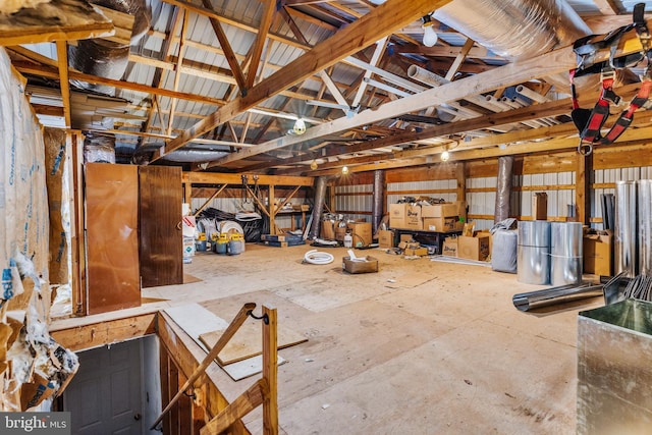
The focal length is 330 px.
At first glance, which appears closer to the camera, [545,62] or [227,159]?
[545,62]

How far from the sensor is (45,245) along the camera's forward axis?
253 centimetres

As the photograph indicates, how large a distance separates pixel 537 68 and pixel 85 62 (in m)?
3.22

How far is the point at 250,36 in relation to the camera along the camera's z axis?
4051mm

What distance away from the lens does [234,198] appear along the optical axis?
31.7 feet

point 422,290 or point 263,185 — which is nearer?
point 422,290

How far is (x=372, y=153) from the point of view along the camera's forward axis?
6.77 metres

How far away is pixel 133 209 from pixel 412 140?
368cm

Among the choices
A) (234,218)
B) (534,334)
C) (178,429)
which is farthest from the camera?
(234,218)

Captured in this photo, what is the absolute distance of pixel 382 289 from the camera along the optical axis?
4137 mm

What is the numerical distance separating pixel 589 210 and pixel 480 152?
2.00 m

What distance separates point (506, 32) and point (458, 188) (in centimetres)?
595

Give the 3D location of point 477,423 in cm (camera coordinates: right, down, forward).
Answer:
(77, 105, 166)

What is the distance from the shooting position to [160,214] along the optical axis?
167 inches

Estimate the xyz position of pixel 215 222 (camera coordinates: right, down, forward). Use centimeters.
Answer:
(-297, 14, 875)

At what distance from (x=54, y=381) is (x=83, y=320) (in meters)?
1.51

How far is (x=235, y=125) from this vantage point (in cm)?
625

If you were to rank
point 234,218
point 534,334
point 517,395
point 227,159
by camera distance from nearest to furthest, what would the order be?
point 517,395
point 534,334
point 227,159
point 234,218

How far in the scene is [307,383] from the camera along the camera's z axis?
2.03 metres

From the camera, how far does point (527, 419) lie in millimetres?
1679

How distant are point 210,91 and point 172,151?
1.28 meters

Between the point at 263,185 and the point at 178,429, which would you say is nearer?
the point at 178,429

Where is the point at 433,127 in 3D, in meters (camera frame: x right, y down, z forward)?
(1.45, -1.21, 4.38)
